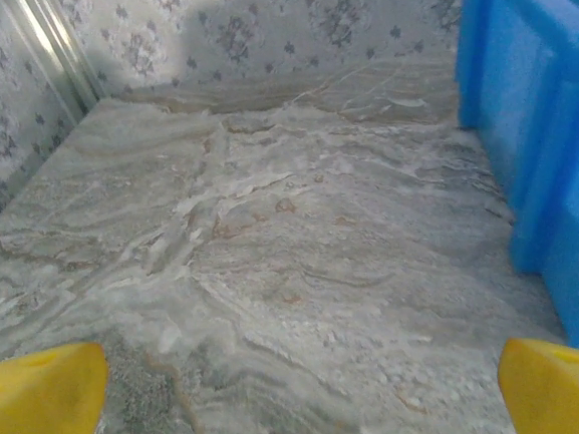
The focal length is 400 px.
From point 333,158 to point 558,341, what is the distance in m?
0.180

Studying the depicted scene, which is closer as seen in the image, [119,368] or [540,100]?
[540,100]

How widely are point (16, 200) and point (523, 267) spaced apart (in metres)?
0.370

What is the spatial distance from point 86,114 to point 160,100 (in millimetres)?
84

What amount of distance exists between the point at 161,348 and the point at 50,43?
392mm

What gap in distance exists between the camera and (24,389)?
6.9 centimetres

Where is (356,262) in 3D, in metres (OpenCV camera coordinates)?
(0.037, 0.025, 0.218)

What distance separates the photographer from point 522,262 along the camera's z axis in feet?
0.607

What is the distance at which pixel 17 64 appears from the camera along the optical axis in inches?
15.76

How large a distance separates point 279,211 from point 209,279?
0.064 metres

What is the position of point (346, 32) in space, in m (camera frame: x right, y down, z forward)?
(0.062, -0.199, 0.420)

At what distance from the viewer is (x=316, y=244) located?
23.3 centimetres

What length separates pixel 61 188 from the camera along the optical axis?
329 mm

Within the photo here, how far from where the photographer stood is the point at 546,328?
6.76 inches

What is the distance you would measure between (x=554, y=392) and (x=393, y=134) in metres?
0.252

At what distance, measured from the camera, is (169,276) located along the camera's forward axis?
234 mm

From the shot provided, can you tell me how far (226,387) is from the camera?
0.584ft

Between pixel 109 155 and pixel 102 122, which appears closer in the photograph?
pixel 109 155

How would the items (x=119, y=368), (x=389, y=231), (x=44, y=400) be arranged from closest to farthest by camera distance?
(x=44, y=400), (x=119, y=368), (x=389, y=231)

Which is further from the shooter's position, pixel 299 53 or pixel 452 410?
pixel 299 53

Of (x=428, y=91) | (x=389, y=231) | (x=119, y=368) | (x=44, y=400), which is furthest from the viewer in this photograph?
(x=428, y=91)

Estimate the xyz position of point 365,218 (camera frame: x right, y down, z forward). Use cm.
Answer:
(4.7, 0.1, 24.2)

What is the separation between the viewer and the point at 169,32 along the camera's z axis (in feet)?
1.415
